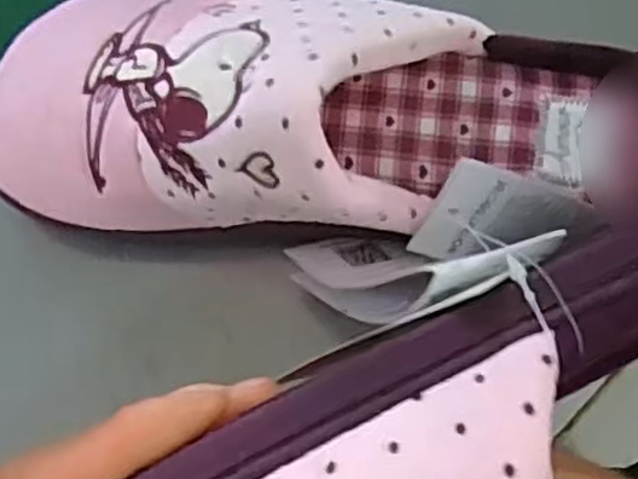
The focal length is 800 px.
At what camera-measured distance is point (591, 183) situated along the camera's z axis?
267mm

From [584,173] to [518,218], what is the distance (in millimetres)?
37

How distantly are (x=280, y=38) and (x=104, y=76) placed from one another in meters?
0.061

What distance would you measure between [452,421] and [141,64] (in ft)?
0.497

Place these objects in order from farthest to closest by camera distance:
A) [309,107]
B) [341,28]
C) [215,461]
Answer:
[341,28]
[309,107]
[215,461]

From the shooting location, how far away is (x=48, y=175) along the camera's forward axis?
0.275 meters

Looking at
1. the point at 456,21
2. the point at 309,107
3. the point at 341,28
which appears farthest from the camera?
the point at 456,21

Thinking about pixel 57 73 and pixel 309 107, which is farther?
pixel 57 73

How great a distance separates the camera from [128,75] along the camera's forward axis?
259mm

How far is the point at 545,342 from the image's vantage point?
185mm

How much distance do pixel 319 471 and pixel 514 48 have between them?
0.178m

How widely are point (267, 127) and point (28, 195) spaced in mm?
106

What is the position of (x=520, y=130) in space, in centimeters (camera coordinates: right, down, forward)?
(7.0, -3.8, 27.8)

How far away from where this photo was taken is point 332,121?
0.284m

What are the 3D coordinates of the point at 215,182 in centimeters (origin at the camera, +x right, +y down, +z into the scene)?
(-3.1, -1.7, 24.0)

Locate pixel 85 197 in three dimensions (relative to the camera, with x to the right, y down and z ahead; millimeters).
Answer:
(-77, -14, 269)

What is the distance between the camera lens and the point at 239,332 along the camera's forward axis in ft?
0.944

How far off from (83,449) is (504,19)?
25.6 centimetres

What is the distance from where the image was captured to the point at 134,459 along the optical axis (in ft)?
0.596

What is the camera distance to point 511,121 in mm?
279

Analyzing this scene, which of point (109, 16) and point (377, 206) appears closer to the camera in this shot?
point (377, 206)

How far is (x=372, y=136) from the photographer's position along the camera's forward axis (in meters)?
0.281

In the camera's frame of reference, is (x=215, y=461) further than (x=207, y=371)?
No
